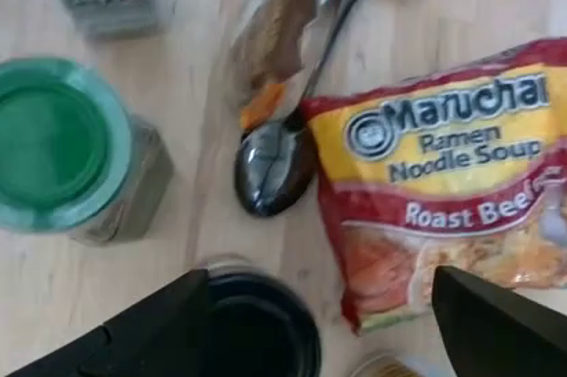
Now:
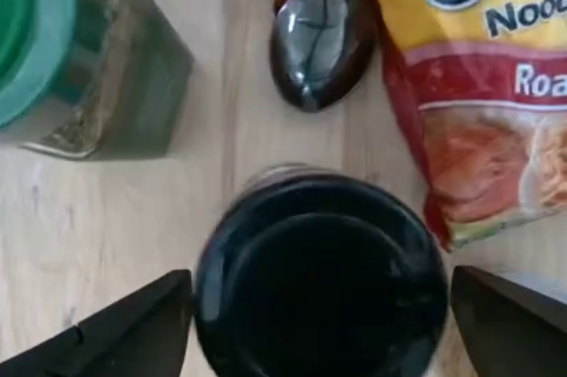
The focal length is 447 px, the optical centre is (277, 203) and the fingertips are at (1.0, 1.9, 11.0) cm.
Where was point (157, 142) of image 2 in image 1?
[141, 229]
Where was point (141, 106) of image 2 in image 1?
[140, 207]
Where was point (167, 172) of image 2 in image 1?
[140, 252]
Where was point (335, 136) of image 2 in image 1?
[277, 237]
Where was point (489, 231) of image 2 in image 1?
[388, 322]
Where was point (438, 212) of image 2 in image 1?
[351, 304]
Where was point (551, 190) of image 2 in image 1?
[429, 295]
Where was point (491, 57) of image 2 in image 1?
[391, 196]
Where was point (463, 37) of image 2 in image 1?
[372, 180]
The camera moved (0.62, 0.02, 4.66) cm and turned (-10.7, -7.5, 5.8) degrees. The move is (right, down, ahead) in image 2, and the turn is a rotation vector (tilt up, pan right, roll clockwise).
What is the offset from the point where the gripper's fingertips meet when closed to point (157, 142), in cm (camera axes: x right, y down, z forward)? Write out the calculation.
In image 1: (141, 229)
Lens distortion: small
With the camera's turn undone = (141, 229) rotated by (10.7, 7.5, -5.8) degrees = (201, 156)
Shift in x = 201 − 157 = 44 px
Pixels from centre = 201 − 277 = -76 px
Depth = (focal length × move right − pixels from centre × move ahead) / shift = (447 × 0.62 − (-76) × 4.66) / 44 = (277.14 − (-354.16)) / 44 = 631.3 / 44 = 14.3 cm
Right of the camera = (x − centre x) × depth / focal length = (157 − 277) × 14.3 / 447 = -3.8 cm
Down from the camera = (y − centre y) × depth / focal length = (142 − 203) × 14.3 / 447 = -2.0 cm
Offset = (right, down, depth) − fingertips = (-3.8, -2.0, 14.3) − (1.0, 1.9, 11.0) = (-4.8, -3.9, 3.3) cm
Between the fingers? no
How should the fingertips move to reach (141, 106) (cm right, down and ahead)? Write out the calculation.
In image 1: (140, 207)
Lens distortion: small
With the camera's turn undone = (140, 207) rotated by (10.7, 7.5, -5.8) degrees = (197, 135)
Shift in x = 197 − 141 = 56 px
Pixels from centre = 197 − 277 = -80 px
Depth = (focal length × move right − pixels from centre × move ahead) / shift = (447 × 0.62 − (-80) × 4.66) / 56 = (277.14 − (-372.8)) / 56 = 649.94 / 56 = 11.6 cm
Right of the camera = (x − centre x) × depth / focal length = (141 − 277) × 11.6 / 447 = -3.5 cm
Down from the camera = (y − centre y) × depth / focal length = (106 − 203) × 11.6 / 447 = -2.5 cm
Offset = (right, down, depth) − fingertips = (-3.5, -2.5, 11.6) − (1.0, 1.9, 11.0) = (-4.5, -4.4, 0.6) cm
Between the fingers? no
